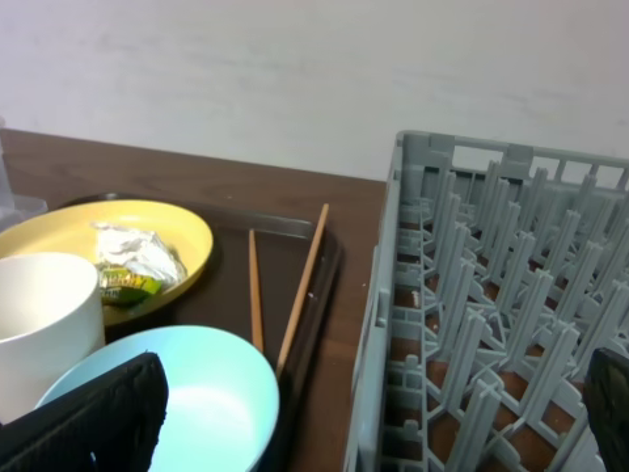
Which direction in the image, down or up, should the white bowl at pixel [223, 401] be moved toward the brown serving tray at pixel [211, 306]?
up
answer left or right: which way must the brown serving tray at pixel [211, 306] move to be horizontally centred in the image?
right
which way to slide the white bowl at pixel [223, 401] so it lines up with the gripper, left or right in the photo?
right
